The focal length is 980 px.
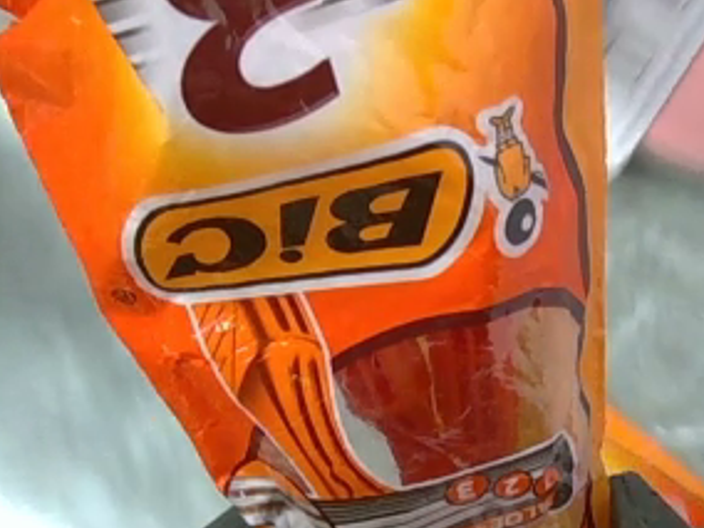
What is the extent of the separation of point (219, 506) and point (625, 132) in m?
0.21

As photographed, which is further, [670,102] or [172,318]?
[670,102]

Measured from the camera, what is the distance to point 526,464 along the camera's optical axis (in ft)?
0.34

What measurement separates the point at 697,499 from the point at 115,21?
1.058ft

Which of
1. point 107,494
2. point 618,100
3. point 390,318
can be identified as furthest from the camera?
point 107,494

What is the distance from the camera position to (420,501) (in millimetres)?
104

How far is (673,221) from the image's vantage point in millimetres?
384

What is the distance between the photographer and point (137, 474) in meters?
0.39

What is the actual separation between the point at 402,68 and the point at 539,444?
0.143ft

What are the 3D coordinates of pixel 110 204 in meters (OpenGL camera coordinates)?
(-0.021, 0.005, -0.091)

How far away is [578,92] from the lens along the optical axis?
0.317ft

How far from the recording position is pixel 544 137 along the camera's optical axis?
92 millimetres

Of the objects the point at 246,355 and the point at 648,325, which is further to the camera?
the point at 648,325

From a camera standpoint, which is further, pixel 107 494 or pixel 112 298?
pixel 107 494

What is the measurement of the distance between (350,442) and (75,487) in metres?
0.31

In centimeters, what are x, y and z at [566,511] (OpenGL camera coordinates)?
(2.5, -2.9, -10.9)

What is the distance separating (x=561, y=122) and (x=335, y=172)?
0.076 feet

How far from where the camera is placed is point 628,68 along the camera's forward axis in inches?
14.33

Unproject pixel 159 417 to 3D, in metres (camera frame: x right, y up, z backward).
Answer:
(-0.074, -0.060, -0.390)

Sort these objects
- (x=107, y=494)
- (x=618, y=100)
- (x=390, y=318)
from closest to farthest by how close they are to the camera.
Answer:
(x=390, y=318) < (x=618, y=100) < (x=107, y=494)

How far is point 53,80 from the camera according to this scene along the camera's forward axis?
0.287 ft

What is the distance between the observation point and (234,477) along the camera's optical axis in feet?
0.34
